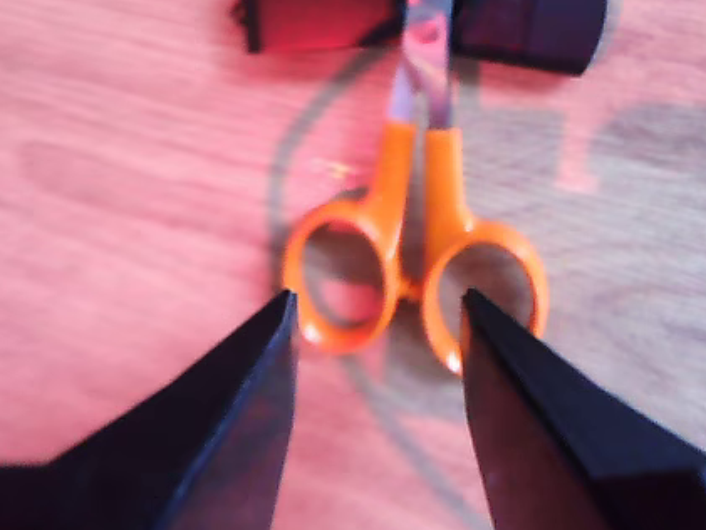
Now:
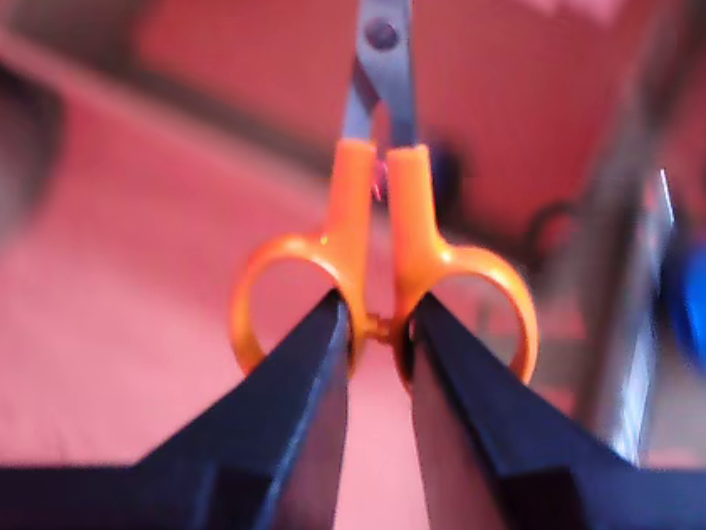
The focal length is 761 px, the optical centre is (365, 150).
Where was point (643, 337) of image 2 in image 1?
out of view
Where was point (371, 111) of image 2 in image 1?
moved
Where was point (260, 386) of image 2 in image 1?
on the gripper
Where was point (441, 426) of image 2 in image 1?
on the gripper
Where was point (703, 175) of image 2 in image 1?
out of view
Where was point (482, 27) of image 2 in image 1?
out of view
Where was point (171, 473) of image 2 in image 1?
on the gripper
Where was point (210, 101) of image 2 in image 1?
out of view
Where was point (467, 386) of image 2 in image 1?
on the gripper
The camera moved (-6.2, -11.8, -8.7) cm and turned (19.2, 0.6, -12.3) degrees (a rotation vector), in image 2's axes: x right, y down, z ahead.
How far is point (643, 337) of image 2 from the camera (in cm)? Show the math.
In image 1: out of view, so can't triangulate
Depth ~ 25.0 cm
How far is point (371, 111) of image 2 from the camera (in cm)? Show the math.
In image 1: it moved, so can't triangulate
Depth ~ 12.7 cm
